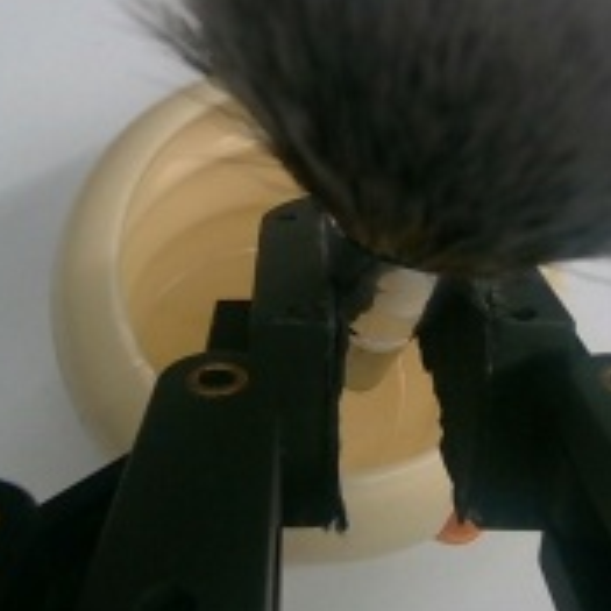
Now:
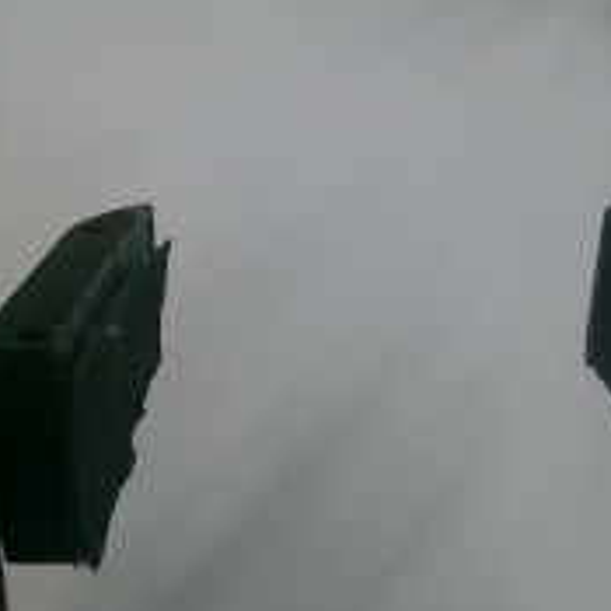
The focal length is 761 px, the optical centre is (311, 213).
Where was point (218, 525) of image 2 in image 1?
out of view
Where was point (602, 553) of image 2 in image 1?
out of view
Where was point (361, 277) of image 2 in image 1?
out of view
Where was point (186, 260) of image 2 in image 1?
out of view
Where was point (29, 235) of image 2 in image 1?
hidden
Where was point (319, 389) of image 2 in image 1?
out of view
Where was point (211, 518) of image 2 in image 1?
out of view
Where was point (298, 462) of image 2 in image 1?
out of view
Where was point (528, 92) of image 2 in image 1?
out of view
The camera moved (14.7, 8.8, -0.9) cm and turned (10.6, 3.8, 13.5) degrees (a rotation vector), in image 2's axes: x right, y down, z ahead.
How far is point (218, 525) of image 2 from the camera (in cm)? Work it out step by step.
In image 1: out of view, so can't triangulate
Depth: about 18.5 cm
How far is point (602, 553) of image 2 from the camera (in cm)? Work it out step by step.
In image 1: out of view, so can't triangulate
Depth: about 19.0 cm
